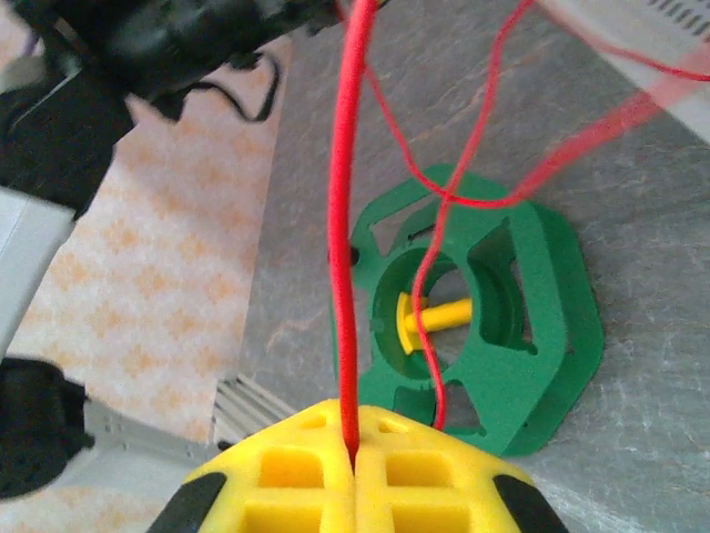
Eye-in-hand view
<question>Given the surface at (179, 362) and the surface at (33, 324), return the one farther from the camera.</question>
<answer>Out of the surface at (179, 362) and the surface at (33, 324), the one further from the camera is the surface at (179, 362).</answer>
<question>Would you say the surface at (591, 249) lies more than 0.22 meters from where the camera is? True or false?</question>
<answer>true</answer>
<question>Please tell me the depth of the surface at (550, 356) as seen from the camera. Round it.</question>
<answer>The scene depth at the surface at (550, 356) is 0.30 meters.</answer>
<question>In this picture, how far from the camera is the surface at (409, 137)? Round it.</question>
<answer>Measured from the camera, the surface at (409, 137) is 0.53 meters away.</answer>
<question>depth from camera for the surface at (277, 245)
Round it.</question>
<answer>The camera is separated from the surface at (277, 245) by 0.75 meters.</answer>
